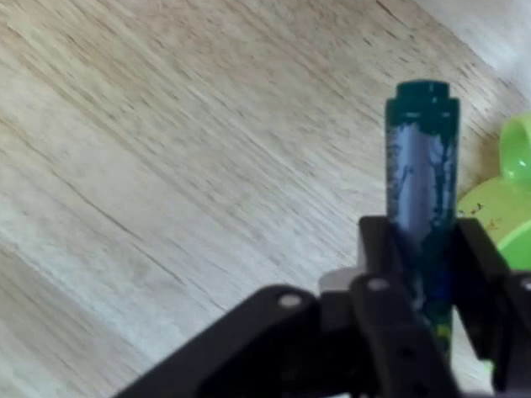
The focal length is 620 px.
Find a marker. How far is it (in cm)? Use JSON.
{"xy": [423, 149], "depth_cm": 15.4}
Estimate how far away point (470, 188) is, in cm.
33.8
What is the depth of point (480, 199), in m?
0.308
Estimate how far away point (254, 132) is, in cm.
34.0
